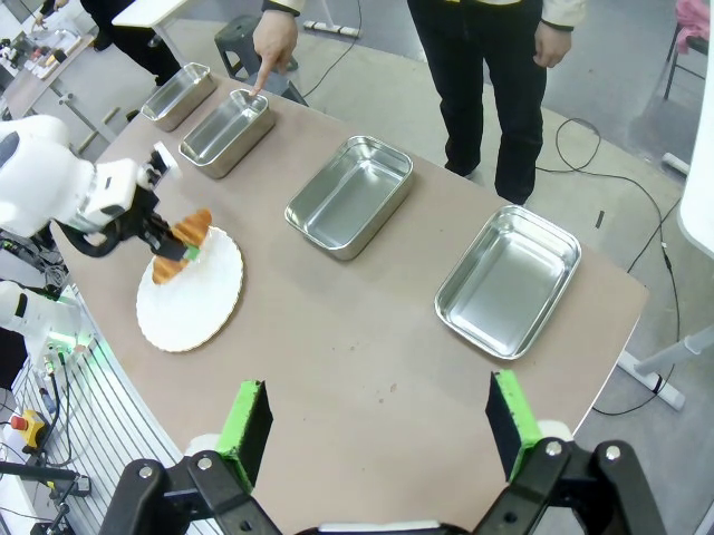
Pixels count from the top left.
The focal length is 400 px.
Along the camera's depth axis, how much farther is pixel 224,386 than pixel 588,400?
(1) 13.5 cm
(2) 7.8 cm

1

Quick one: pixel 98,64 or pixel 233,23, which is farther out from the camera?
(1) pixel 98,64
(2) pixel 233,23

1

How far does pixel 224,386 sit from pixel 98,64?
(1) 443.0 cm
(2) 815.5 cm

1

